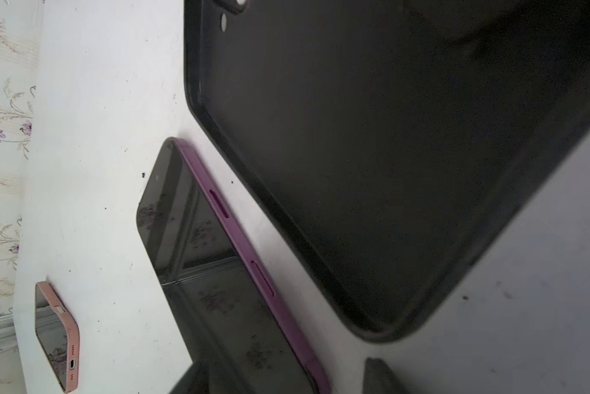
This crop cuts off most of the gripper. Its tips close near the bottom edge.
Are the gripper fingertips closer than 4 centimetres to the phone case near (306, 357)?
Yes
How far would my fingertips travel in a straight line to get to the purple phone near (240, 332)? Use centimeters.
4.4 centimetres
